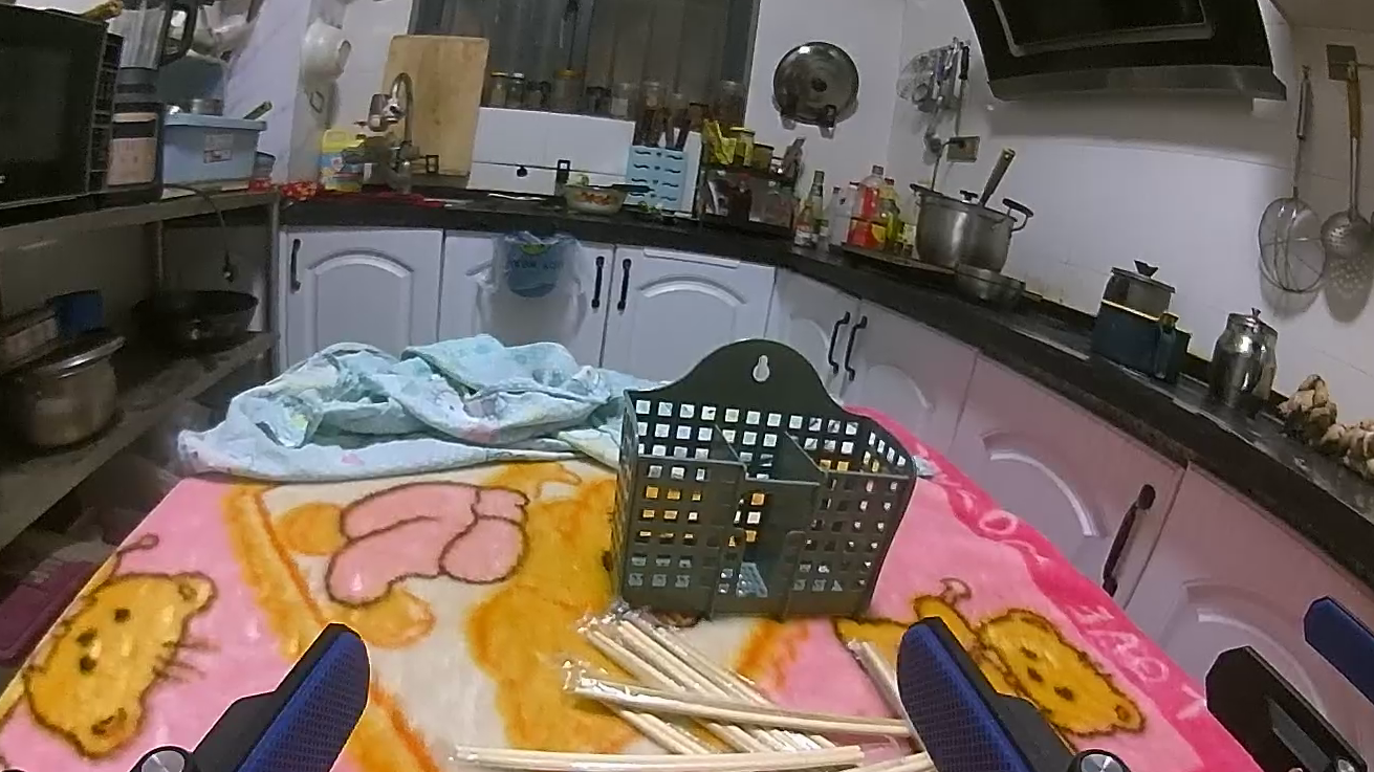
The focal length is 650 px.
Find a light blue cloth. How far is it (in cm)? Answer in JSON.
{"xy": [475, 400], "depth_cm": 61.0}
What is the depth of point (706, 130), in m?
1.857
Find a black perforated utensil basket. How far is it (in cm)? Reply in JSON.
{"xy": [760, 499], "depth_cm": 37.0}
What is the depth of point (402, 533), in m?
0.436
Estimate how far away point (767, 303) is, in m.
1.582
